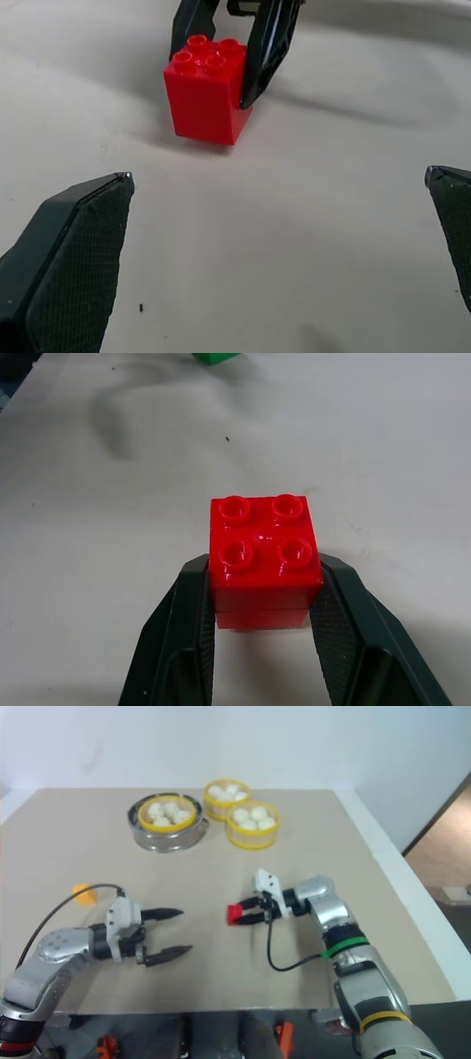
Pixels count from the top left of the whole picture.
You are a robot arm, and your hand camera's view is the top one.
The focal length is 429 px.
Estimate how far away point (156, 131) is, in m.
0.23
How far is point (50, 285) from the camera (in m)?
0.06
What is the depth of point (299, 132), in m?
0.23
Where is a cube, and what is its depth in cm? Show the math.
Pixel: (209, 91)
Endpoints: (202, 36), (211, 143)
Span in pixels = √((211 − 202)² + (143 − 36)²) = 107 px
Physical span ≈ 5.1 cm
Distance = focal length × physical span ÷ span in pixels = 429 × 5.1 ÷ 107 = 20.4 cm
